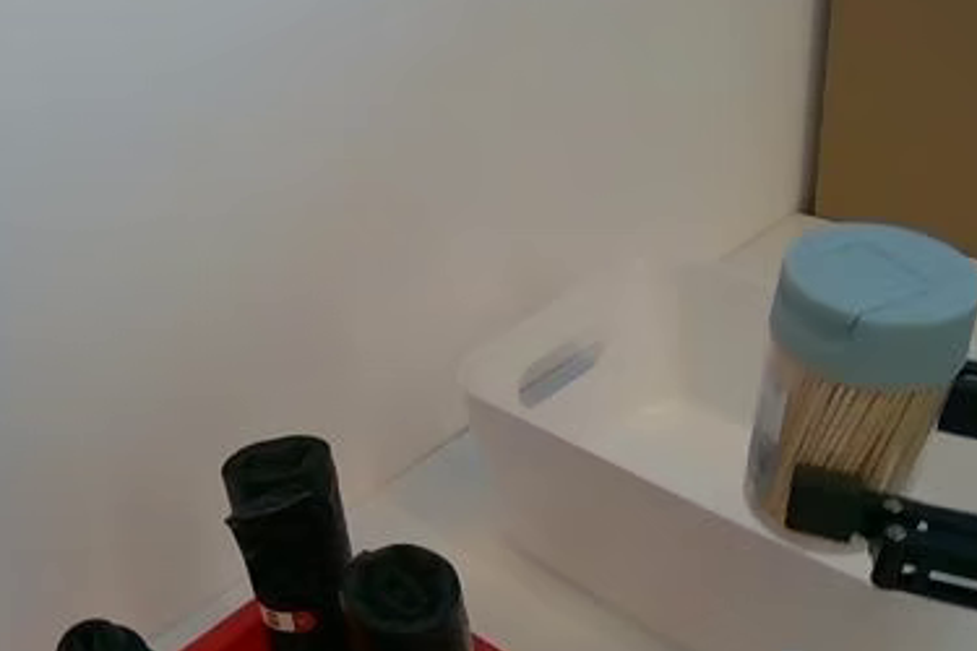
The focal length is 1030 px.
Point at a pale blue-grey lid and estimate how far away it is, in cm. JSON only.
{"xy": [879, 303], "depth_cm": 25.1}
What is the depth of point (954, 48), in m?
0.767
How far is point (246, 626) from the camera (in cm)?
49.4
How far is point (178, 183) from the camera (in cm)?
48.3
